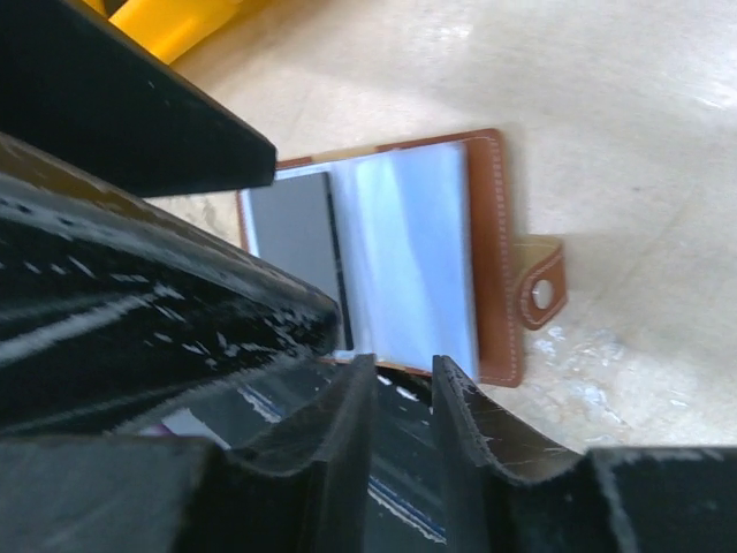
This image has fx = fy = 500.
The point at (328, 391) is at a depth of 0.11 metres.
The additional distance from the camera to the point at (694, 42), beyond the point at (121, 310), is 0.07 metres.
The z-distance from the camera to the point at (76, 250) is 0.07 metres.
